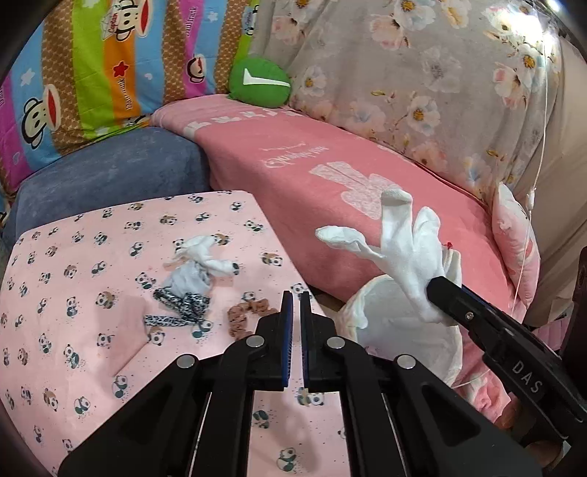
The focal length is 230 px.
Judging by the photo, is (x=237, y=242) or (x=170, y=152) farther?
(x=170, y=152)

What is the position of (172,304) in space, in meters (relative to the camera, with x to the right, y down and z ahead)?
(-0.162, 0.082, 0.251)

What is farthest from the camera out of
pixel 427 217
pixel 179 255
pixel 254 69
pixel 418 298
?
pixel 254 69

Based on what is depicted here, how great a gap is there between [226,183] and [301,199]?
28.3 cm

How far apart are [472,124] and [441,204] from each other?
428 millimetres

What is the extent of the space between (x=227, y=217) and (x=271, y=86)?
951 mm

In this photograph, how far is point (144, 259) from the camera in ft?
0.995

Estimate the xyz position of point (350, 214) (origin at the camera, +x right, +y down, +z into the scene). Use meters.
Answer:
(0.109, -0.055, 0.469)

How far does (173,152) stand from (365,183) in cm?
60.5

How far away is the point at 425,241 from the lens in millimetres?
138

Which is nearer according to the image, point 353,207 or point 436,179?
point 353,207

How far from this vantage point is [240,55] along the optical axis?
0.880 m

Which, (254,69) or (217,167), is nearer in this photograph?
(217,167)

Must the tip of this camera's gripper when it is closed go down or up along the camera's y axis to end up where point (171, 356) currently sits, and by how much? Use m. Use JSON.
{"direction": "down", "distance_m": 0.109}

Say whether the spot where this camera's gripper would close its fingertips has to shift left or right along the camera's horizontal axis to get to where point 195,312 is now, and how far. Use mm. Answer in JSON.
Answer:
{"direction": "left", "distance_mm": 126}

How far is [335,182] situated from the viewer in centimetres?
53.3

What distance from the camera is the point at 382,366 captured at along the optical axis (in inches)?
2.66

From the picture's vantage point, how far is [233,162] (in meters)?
0.587

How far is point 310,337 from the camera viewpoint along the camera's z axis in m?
0.080

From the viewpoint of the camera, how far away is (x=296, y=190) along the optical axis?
0.505 meters

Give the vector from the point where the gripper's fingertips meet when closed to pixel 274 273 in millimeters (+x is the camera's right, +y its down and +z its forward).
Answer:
(-39, 17, 227)

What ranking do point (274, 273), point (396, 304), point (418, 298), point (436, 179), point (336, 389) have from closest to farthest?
point (336, 389), point (418, 298), point (274, 273), point (396, 304), point (436, 179)

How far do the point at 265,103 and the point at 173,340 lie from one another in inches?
45.69

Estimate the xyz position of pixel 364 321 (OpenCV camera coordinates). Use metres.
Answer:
(0.097, 0.119, 0.308)

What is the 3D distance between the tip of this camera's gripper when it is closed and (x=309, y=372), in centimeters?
6.5

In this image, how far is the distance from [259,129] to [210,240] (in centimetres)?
58.8

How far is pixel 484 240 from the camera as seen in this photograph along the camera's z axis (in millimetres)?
555
